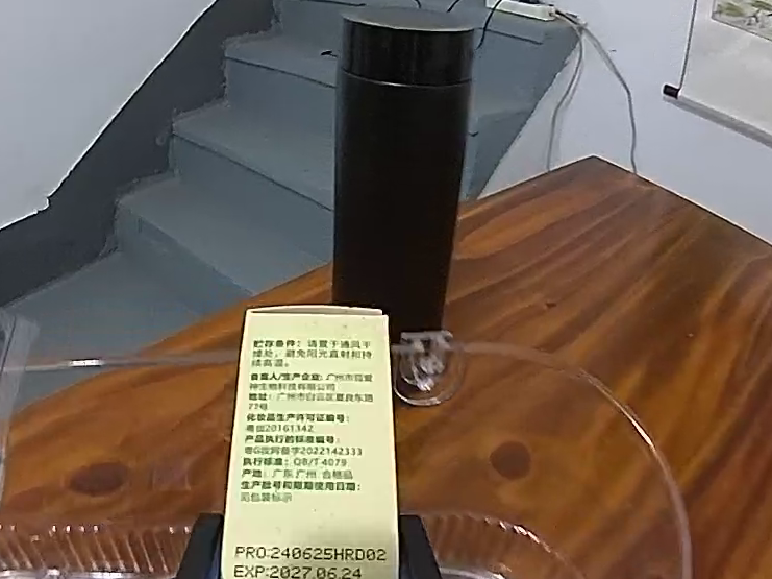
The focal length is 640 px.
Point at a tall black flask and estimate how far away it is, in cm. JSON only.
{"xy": [402, 82], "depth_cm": 24.8}
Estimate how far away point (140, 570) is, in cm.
27.6
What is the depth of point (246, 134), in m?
1.716
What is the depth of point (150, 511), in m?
0.308
